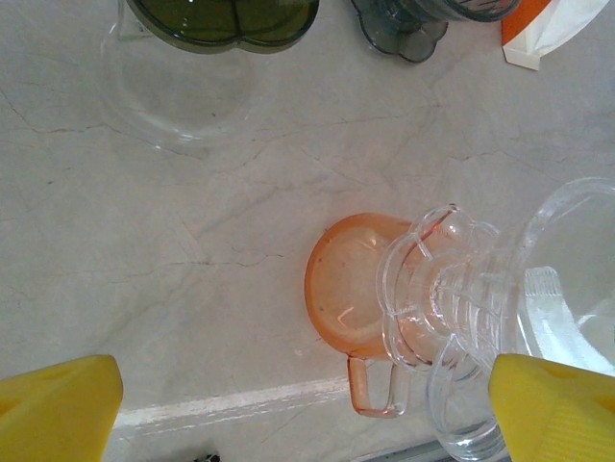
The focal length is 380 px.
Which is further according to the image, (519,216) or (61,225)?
(519,216)

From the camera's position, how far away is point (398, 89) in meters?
0.310

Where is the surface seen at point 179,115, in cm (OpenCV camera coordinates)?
(-7.8, -7.4, 23.9)

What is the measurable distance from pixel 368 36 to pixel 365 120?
63 mm

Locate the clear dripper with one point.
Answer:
(461, 298)

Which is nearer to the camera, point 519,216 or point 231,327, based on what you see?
point 231,327

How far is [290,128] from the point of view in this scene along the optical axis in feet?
0.887

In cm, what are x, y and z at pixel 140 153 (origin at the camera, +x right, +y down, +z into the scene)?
(-9.8, -4.8, 23.0)

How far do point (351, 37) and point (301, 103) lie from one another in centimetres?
7.3

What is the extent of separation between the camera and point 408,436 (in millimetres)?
300

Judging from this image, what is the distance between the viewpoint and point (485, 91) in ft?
1.154

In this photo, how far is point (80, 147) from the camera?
21.6 centimetres

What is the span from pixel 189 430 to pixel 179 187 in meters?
0.152

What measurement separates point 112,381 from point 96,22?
0.222 metres

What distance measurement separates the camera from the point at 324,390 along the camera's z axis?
0.892 feet

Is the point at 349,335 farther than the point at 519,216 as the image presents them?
No

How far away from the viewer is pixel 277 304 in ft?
0.855

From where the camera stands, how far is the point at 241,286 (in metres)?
0.251
